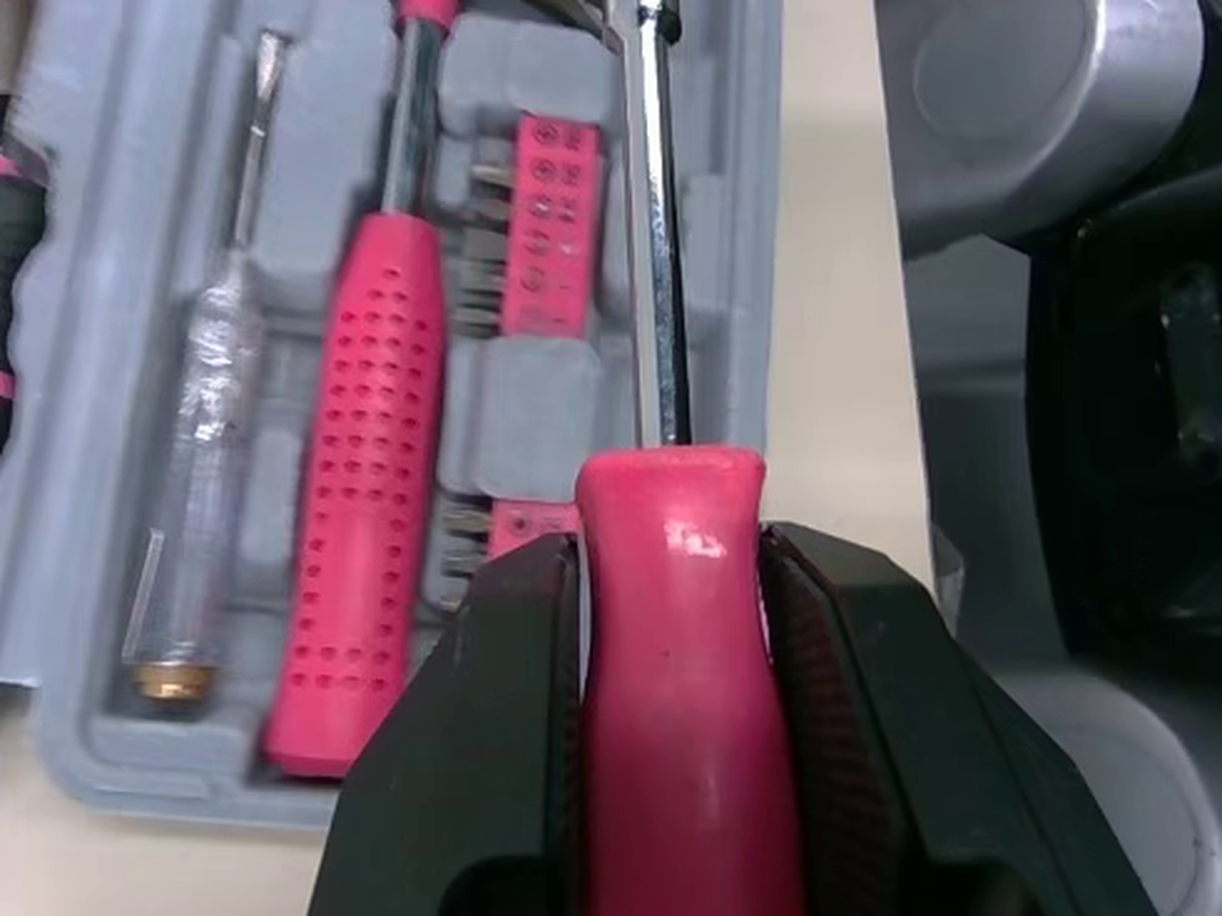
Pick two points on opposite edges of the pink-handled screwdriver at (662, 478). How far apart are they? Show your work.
Real size ≈ 1.8 cm
Endpoints: (579, 480), (763, 476)
Apparent size = sqrt((763 - 579)^2 + (480 - 476)^2) = 184 px
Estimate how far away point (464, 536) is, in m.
0.177
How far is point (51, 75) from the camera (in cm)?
17.9
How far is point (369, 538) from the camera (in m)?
0.169
